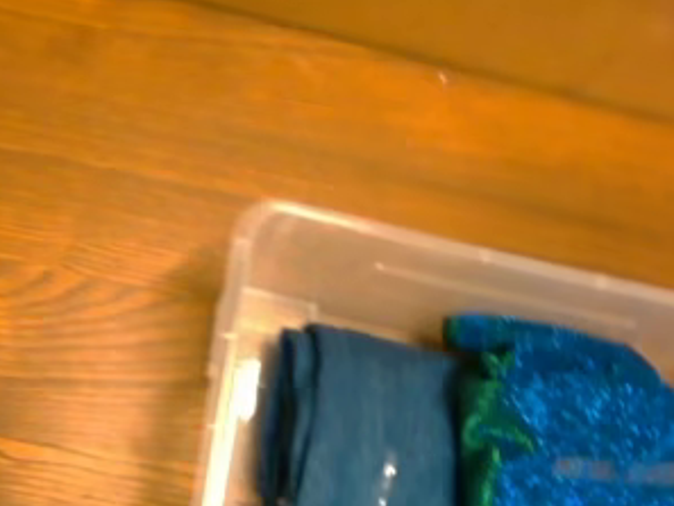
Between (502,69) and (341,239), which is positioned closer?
(341,239)

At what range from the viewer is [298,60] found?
638 mm

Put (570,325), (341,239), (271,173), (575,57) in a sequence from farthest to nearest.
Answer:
(575,57), (271,173), (570,325), (341,239)

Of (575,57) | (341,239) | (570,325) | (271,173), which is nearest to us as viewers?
(341,239)

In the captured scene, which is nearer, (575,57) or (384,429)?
(384,429)

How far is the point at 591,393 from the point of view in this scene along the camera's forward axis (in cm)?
49.1

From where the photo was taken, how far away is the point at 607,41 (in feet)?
2.154

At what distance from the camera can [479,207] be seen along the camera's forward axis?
653mm

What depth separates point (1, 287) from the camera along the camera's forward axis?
491 mm

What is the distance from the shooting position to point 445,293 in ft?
1.699

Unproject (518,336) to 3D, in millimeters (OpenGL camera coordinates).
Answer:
(117, -57, -521)

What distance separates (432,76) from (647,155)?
213mm

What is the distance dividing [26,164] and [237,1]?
226 mm

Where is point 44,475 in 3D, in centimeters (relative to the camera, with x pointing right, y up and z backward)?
(-19.6, -15.0, -46.2)

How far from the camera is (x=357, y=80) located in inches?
25.66

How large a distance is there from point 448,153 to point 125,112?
0.899 feet

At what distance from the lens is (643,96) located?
72.3cm

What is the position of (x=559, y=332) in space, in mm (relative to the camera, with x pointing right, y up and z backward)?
(147, -55, -534)

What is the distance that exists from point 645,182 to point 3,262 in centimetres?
55.8

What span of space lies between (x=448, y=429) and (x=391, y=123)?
274mm

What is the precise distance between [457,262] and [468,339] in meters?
0.079

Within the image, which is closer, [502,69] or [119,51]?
[119,51]

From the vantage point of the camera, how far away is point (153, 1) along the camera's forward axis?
60.7cm
